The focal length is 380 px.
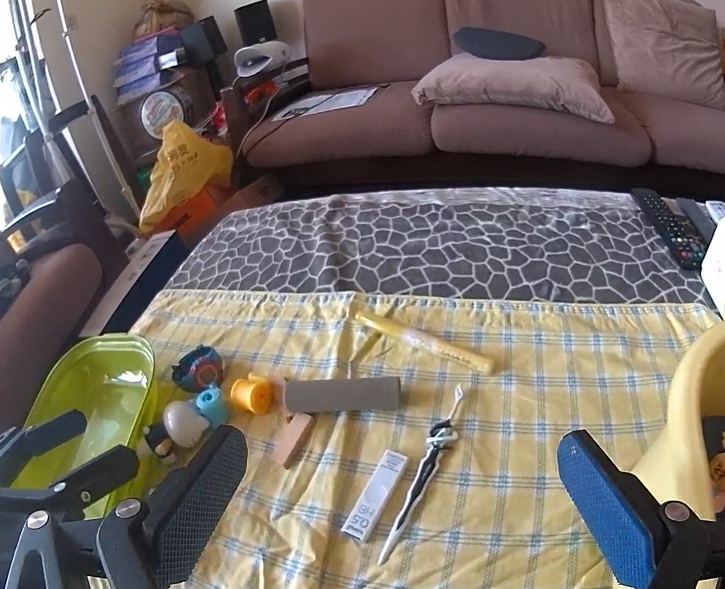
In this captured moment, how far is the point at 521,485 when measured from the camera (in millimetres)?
235

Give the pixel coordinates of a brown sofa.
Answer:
[534,113]

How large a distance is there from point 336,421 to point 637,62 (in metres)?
1.56

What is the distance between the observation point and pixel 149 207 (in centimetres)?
107.3

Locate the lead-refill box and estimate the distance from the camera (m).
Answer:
[379, 493], 0.253 m

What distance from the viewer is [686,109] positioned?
81.3cm

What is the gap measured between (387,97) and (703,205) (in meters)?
0.93

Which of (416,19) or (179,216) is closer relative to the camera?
(179,216)

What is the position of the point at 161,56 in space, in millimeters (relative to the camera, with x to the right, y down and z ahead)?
(-964, -1111, 1318)

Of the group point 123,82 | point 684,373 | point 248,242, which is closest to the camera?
point 684,373

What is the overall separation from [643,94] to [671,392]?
143.1 centimetres

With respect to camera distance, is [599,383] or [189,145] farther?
[189,145]

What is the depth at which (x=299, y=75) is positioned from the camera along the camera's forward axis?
1473 mm

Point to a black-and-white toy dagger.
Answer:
[422,480]

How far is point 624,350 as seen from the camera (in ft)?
0.96

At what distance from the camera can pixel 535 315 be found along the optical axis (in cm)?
35.0

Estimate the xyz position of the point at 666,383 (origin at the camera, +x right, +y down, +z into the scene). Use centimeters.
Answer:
(27.1, 7.6, 25.2)

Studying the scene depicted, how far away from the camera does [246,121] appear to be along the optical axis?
1.12 m

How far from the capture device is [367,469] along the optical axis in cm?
27.4

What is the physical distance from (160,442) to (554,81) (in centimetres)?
103.2
